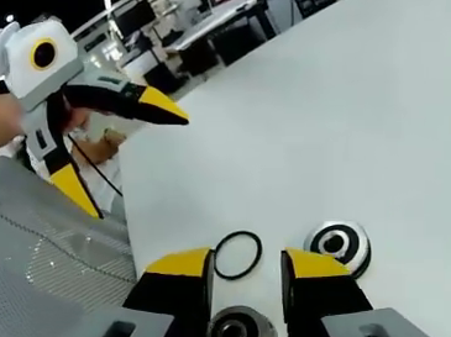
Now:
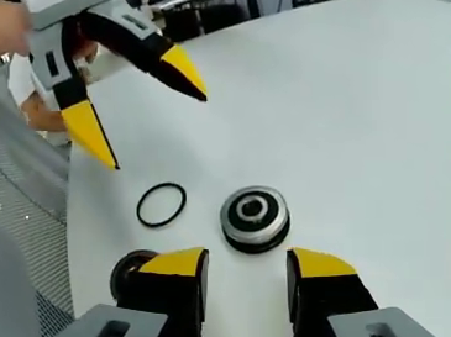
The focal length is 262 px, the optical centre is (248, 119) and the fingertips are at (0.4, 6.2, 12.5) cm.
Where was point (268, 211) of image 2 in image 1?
[350, 244]
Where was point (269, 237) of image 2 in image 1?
[356, 268]
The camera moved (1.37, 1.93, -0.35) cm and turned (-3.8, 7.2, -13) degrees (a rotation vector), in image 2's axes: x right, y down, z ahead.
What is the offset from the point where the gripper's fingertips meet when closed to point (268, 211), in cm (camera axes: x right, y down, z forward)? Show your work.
Same point in image 1: (350, 244)
Lens distortion: too large to triangulate
Depth by eye ≈ 14.8 cm
Right of the camera ≈ 1.2 cm
Down from the camera ≈ 5.4 cm
From the fingertips = (right, down, depth) − fingertips = (1.2, 5.4, 14.8) − (0.4, 6.2, 12.5) = (0.8, -0.8, 2.3) cm
Between the fingers? no
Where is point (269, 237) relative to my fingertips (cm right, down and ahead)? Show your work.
Same point in image 1: (356, 268)
Lens distortion: too large to triangulate
Depth by eye ≈ 13.9 cm
Right of the camera ≈ 1.2 cm
Down from the camera ≈ 6.7 cm
From the fingertips = (right, down, depth) − fingertips = (1.2, 6.7, 13.9) − (0.4, 6.2, 12.5) = (0.8, 0.5, 1.4) cm
Between the fingers? maybe
